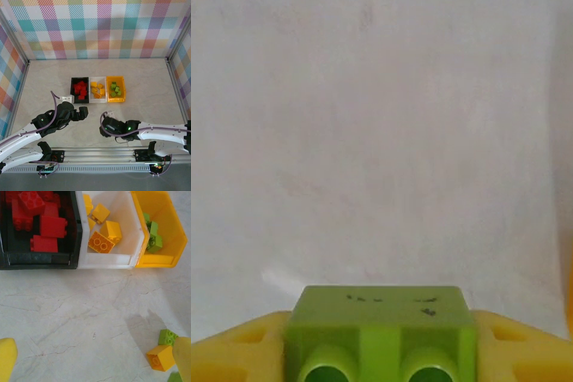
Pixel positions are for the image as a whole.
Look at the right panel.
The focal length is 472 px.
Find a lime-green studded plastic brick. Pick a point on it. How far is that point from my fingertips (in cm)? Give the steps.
Where the fingertips would meet: pixel (379, 338), depth ≈ 9.3 cm
Lime-green studded plastic brick: pixel (380, 357), depth ≈ 7.4 cm
Forward = object depth - fingertip depth = 7.4 - 9.3 = -1.9 cm
Right of the fingertips ≈ 0.0 cm
Down from the fingertips ≈ -0.4 cm
Distance = √(forward² + right² + down²) = √((-1.9)² + 0.0² + (-0.4)²) = 1.9 cm
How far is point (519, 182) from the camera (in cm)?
16.5
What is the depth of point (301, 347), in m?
0.075
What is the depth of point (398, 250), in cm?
17.7
